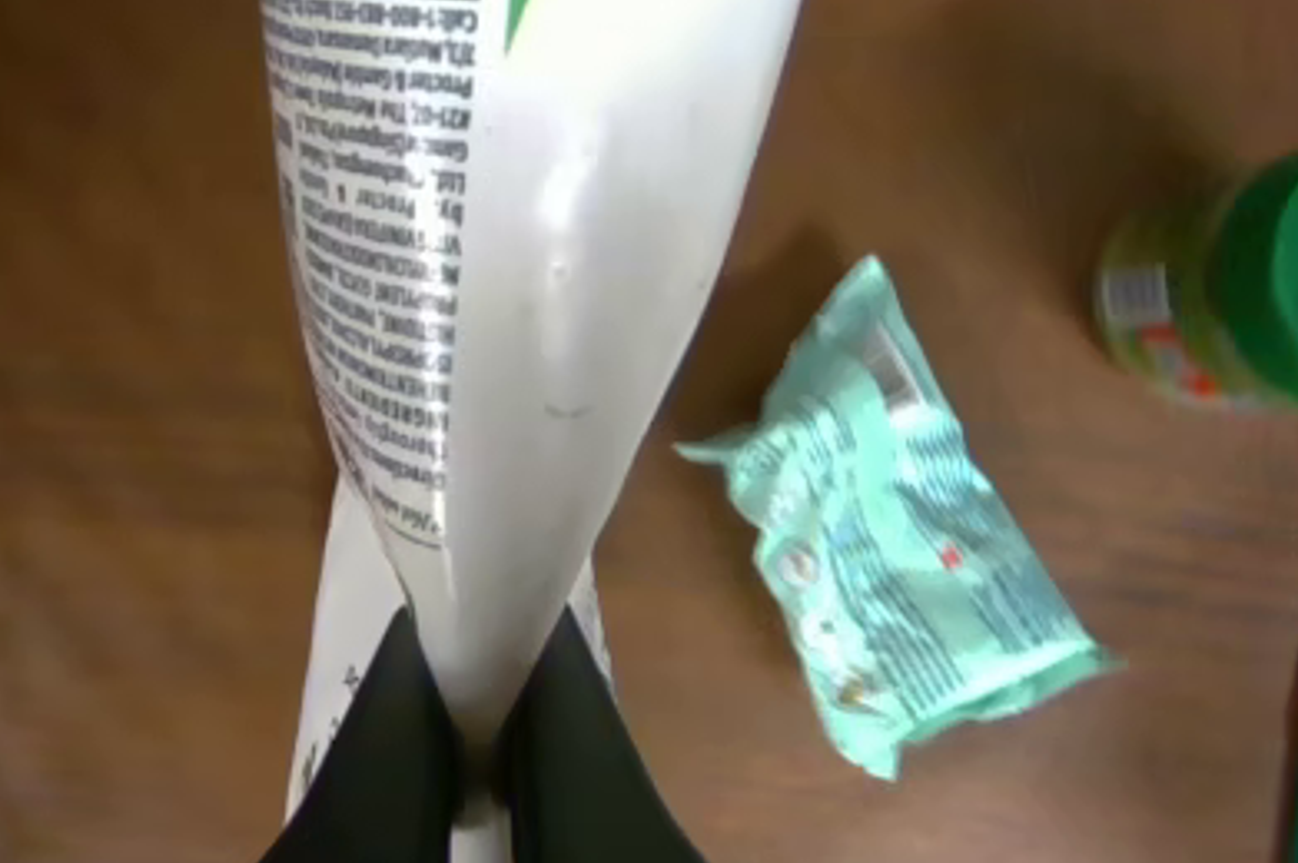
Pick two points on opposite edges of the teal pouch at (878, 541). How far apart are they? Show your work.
True size: about 10.5 cm
Opposite edges: (782, 373), (981, 718)
Size in the image = sqrt((981 - 782)^2 + (718 - 373)^2) = 398 px
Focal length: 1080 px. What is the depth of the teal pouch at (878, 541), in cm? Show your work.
Distance from the camera = focal length * true size / size in the image = 1080 * 10.5 / 398 = 28.5 cm
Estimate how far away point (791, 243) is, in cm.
33.7
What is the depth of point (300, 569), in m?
0.333
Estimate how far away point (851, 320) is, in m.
0.307
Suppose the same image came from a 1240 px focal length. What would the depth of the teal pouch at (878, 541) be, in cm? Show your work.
Distance from the camera = focal length * true size / size in the image = 1240 * 10.5 / 398 = 32.7 cm
